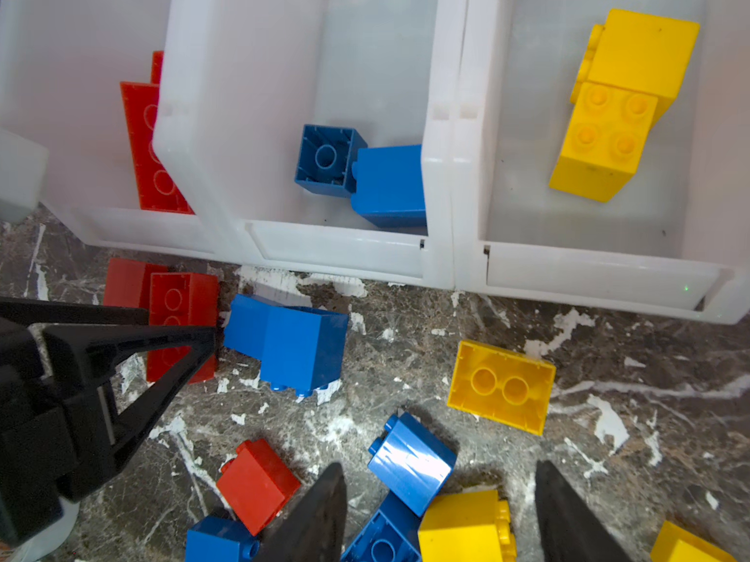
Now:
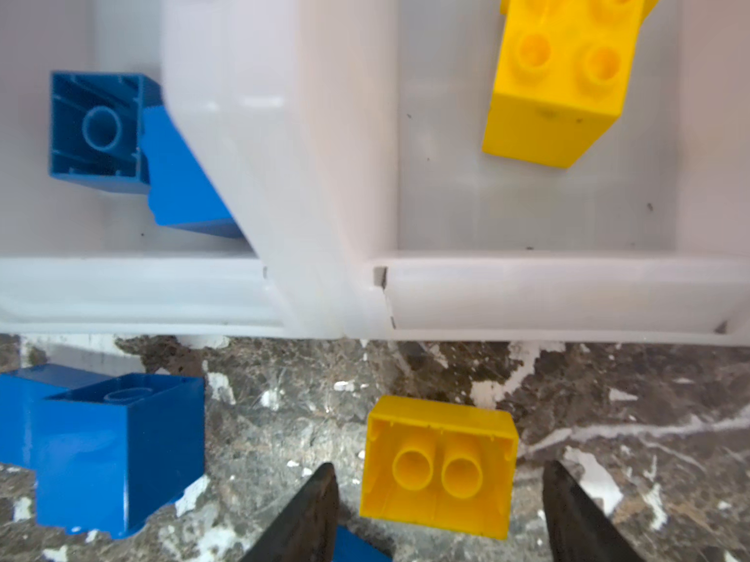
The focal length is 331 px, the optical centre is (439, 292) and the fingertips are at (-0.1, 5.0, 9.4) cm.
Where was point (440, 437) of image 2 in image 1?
[504, 362]
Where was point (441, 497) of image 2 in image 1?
[500, 402]
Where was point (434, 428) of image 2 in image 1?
[501, 355]
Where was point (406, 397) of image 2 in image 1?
[480, 342]
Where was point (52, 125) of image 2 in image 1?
[300, 153]
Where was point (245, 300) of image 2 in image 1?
[404, 260]
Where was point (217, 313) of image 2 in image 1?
[384, 266]
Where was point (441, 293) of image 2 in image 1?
[518, 264]
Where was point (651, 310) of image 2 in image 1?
[648, 289]
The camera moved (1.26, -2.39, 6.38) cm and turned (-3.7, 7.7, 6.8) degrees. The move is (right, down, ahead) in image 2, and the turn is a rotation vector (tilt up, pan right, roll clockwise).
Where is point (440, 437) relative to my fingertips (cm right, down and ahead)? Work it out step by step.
In image 1: (504, 362)
Lens distortion: small
Corrected for the turn = (504, 362) rotated by (3.7, -7.7, -6.8) degrees = (465, 334)
Disparity in y = 334 − 437 = -103 px
Pixels from centre = 334 − 292 = 42 px
Depth = (focal length × move down − pixels from centre × move ahead) / disparity = (331 × (-2.39) − 42 × 6.38) / (-103) = (-791.09 − 267.96) / (-103) = -1059.05 / (-103) = 10.3 cm
Right of the camera ≈ 0.0 cm
Down from the camera ≈ 4.2 cm
Offset = (right, down, depth) − fingertips = (0.0, 4.2, 10.3) − (-0.1, 5.0, 9.4) = (0.1, -0.8, 0.9) cm
Would closing now pinch that exact spot? maybe
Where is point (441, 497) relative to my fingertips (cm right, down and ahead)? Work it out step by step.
In image 1: (500, 402)
Lens distortion: small
Corrected for the turn = (500, 402) rotated by (3.7, -7.7, -6.8) degrees = (465, 372)
Disparity in y = 372 − 497 = -125 px
Pixels from centre = 372 − 292 = 80 px
Depth = (focal length × move down − pixels from centre × move ahead) / disparity = (331 × (-2.39) − 80 × 6.38) / (-125) = (-791.09 − 510.4) / (-125) = -1301.49 / (-125) = 10.4 cm
Right of the camera ≈ 0.1 cm
Down from the camera ≈ 6.1 cm
Offset = (right, down, depth) − fingertips = (0.1, 6.1, 10.4) − (-0.1, 5.0, 9.4) = (0.2, 1.1, 1.0) cm
Would closing now pinch that exact spot? maybe
